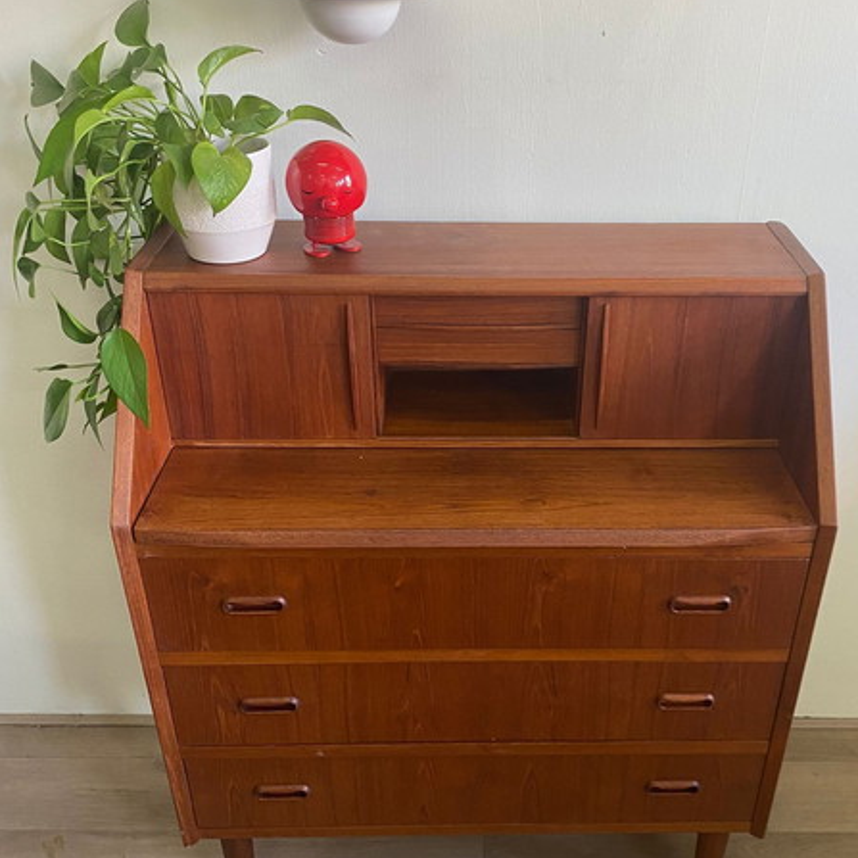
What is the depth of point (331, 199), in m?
1.30
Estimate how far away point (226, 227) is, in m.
1.27
